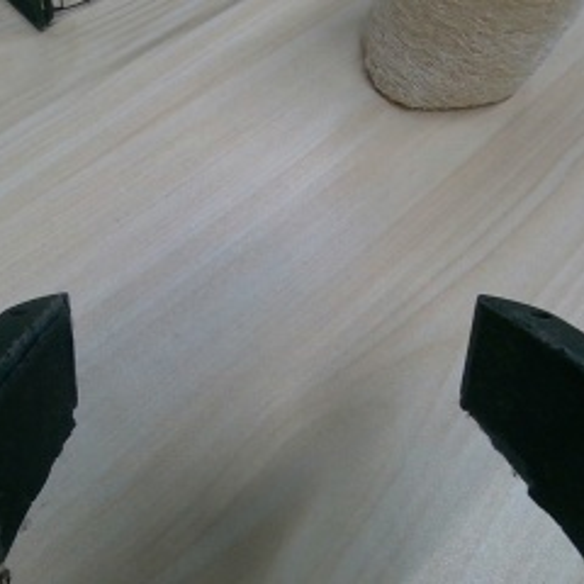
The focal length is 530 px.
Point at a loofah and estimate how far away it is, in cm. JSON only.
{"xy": [453, 52], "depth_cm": 16.7}
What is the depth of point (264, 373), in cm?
14.7
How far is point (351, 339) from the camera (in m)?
0.15
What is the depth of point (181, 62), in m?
0.20
